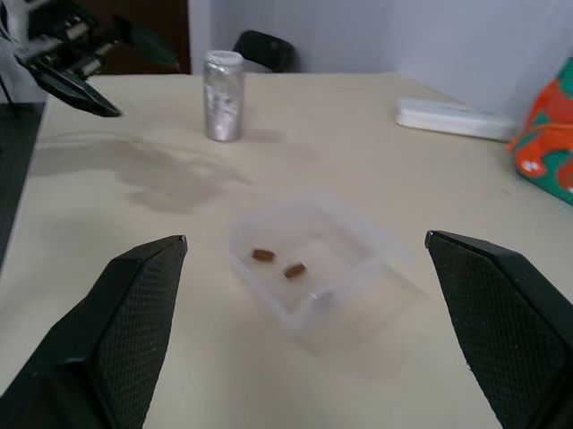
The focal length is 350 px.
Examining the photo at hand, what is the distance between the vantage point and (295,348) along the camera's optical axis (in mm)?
235

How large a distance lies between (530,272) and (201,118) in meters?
0.522

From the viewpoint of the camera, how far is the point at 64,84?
0.293 metres

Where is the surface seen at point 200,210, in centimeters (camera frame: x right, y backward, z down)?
(-7.9, -35.0, -0.2)

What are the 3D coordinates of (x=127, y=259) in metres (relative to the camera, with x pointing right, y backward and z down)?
(-0.033, -0.076, 0.010)

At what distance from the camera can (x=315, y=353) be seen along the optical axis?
0.233 m

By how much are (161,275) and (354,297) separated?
0.220m

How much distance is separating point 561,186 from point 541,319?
1.652ft

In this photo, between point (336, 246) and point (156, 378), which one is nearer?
point (156, 378)

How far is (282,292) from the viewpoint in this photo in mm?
273

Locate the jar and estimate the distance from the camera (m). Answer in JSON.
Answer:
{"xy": [222, 96], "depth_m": 0.445}

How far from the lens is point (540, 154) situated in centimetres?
46.6

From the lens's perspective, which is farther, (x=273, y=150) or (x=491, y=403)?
(x=273, y=150)

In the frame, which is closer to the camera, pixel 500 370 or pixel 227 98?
pixel 500 370

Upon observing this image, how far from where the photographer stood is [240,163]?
43.8 cm

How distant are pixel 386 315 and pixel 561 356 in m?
0.220

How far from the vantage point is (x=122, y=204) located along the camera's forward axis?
1.129 ft

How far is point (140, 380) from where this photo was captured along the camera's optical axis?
0.069 m
